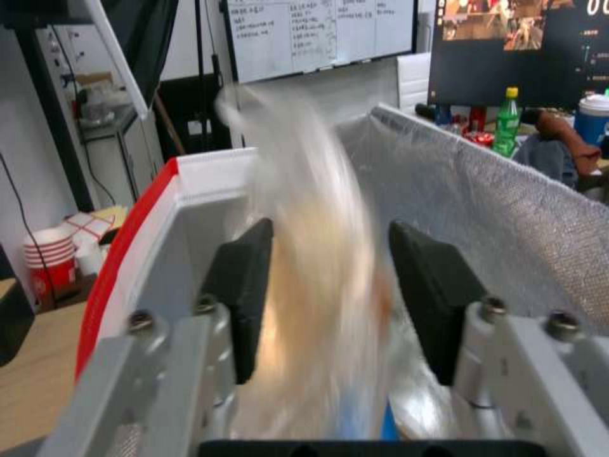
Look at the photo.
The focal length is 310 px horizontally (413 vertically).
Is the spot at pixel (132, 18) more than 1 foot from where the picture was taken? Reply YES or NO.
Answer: YES.
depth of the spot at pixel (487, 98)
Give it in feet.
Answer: 3.4 feet.
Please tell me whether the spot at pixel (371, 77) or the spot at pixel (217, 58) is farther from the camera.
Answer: The spot at pixel (371, 77).
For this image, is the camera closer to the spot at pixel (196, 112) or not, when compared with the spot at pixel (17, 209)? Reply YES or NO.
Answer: NO.
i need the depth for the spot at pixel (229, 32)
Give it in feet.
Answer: 6.9 feet.
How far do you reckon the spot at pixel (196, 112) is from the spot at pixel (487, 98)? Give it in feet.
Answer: 6.8 feet.
